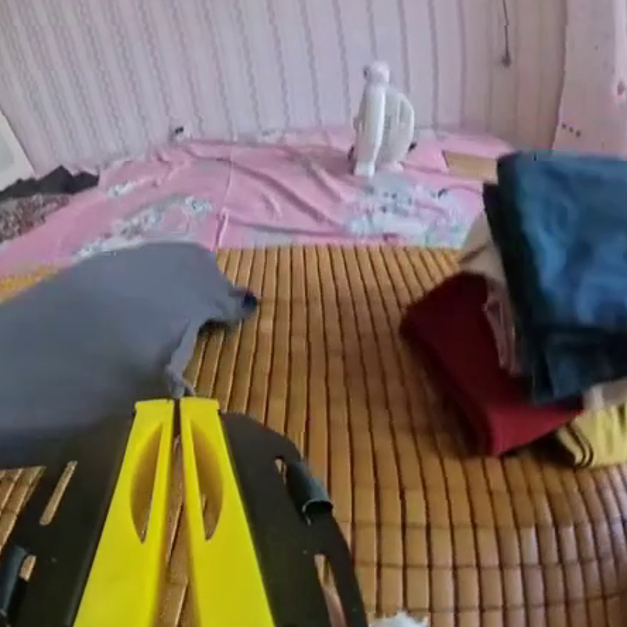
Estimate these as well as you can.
what depth is the pink floral sheet located at (284, 196) at
A: 0.763 meters B: 1.642 meters C: 1.119 meters
Answer: C
Camera distance of the point at (315, 413)?
A: 0.500 meters B: 0.303 meters
Answer: A
Compute the depth of the point at (425, 304) in camera coordinates.
A: 0.587 meters B: 1.054 meters C: 3.390 meters D: 1.890 meters
Answer: A
What depth does the camera see the point at (297, 187) at?
A: 0.639 meters B: 0.348 meters C: 1.174 meters
Answer: C
Tell me the distance from the viewpoint to the point at (468, 393).
A: 0.984 meters B: 2.108 meters C: 0.459 meters D: 0.214 meters
Answer: C
Could you estimate how far the point at (343, 425) is from the camera?
A: 0.165 meters B: 0.835 meters C: 0.486 meters D: 0.283 meters
Answer: C
Need depth of the point at (527, 466) from the camera.
A: 0.443 meters B: 0.757 meters
Answer: A
